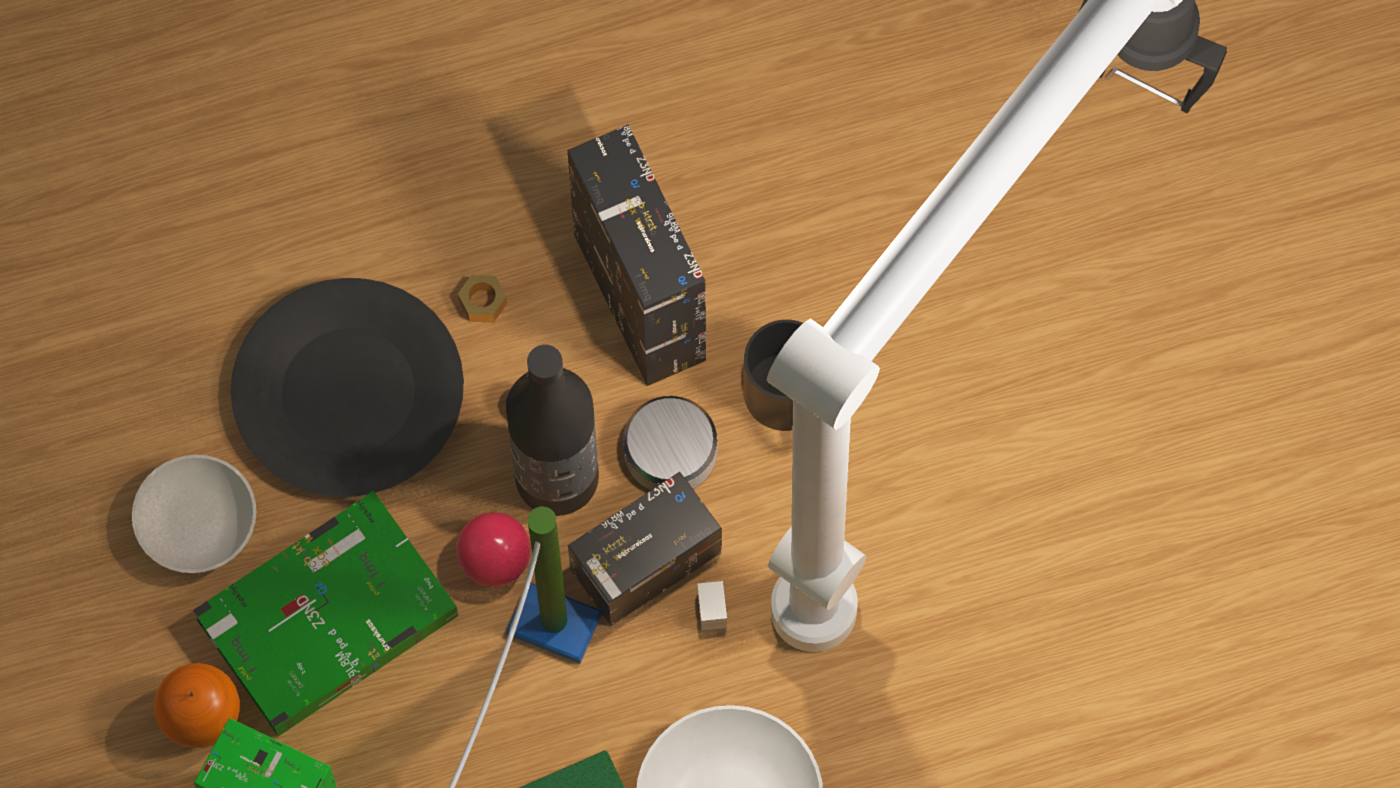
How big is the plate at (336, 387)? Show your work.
True span ≈ 21.1 cm
Edge pixels: (231, 387), (463, 387)
Span in pixels = 463 − 231 = 232 px
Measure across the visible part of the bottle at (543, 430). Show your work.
True span ≈ 7.4 cm
Edge pixels: (509, 434), (594, 426)
Span in pixels = √((594 − 509)² + (434 − 426)²) = 85 px
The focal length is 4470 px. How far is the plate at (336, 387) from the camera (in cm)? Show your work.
Distance from the camera = focal length × true span / span in pixels = 4470 × 21.1 / 232 = 406.5 cm
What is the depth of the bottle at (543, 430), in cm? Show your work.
Distance from the camera = focal length × true span / span in pixels = 4470 × 7.4 / 85 = 389.2 cm
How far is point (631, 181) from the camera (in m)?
3.917
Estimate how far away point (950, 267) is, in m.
4.108
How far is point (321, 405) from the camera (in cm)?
406.0
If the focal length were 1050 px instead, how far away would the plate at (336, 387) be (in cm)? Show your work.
Distance from the camera = focal length × true span / span in pixels = 1050 × 21.1 / 232 = 95.5 cm
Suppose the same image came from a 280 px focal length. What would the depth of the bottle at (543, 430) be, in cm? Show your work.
Distance from the camera = focal length × true span / span in pixels = 280 × 7.4 / 85 = 24.4 cm
